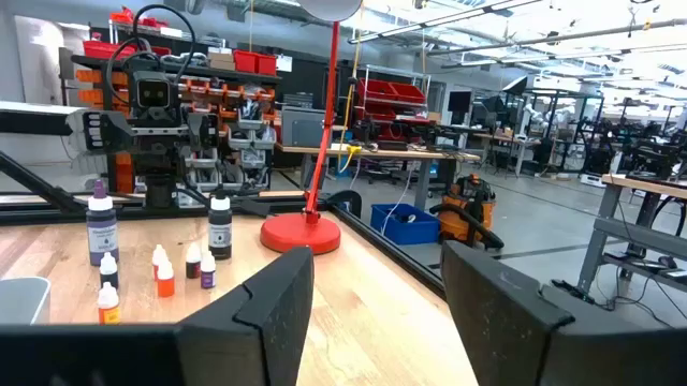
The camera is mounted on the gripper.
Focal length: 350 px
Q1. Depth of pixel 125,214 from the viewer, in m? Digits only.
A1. 0.65

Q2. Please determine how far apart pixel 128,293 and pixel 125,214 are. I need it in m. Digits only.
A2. 0.29

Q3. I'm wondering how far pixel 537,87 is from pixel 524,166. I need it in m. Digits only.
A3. 1.34

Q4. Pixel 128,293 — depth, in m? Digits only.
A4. 0.42

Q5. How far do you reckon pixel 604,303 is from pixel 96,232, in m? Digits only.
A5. 3.16

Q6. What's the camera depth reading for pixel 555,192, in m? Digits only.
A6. 5.48

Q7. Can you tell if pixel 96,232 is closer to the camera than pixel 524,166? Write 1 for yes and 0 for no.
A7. 1

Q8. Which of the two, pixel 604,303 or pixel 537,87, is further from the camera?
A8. pixel 537,87

